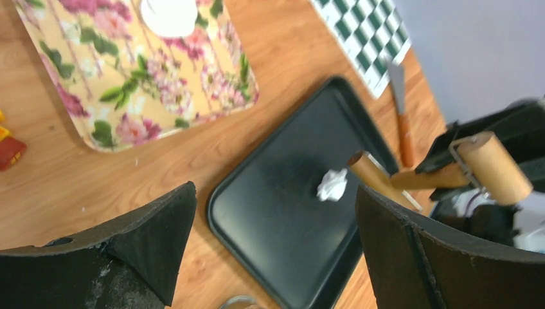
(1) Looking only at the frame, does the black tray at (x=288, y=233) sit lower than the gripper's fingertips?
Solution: Yes.
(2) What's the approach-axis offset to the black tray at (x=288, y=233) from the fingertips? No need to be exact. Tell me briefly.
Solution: Estimated 8 centimeters.
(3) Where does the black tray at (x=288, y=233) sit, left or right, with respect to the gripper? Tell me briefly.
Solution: Going by the photo, right.
